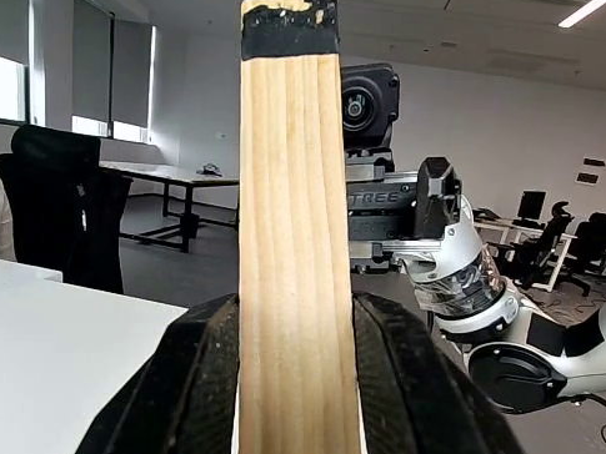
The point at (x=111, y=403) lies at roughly 6 centimeters from the camera.
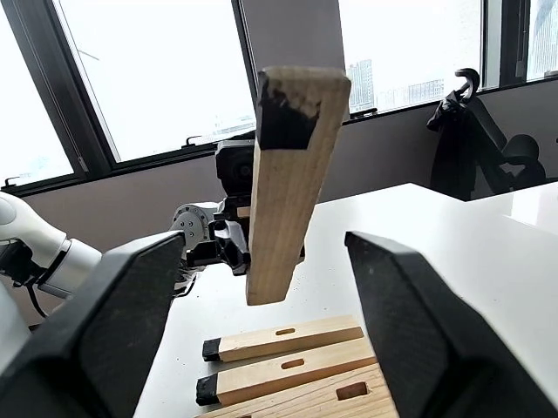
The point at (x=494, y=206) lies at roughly 64 centimeters from the camera.
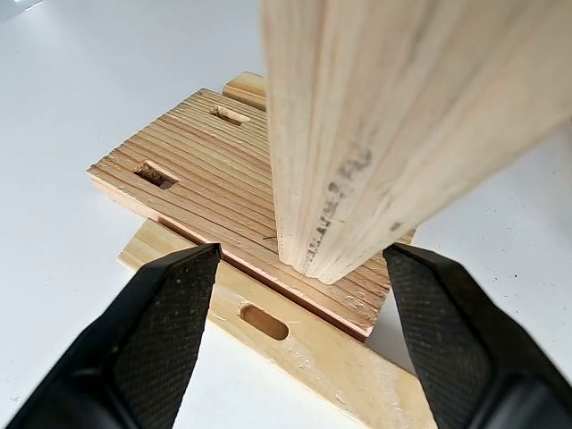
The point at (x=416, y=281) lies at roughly 8 centimeters from the camera.
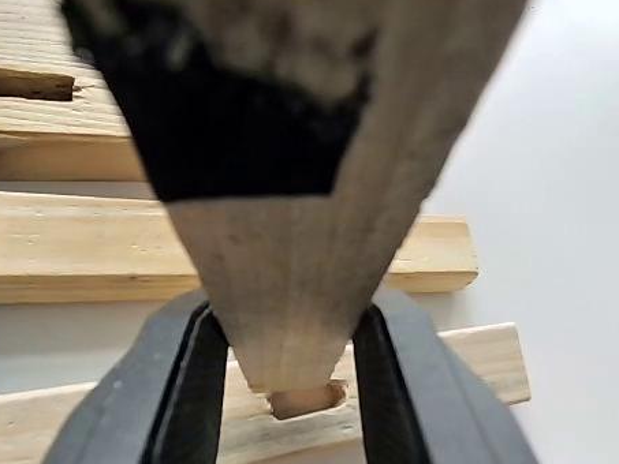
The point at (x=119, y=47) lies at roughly 3 centimeters from the camera.
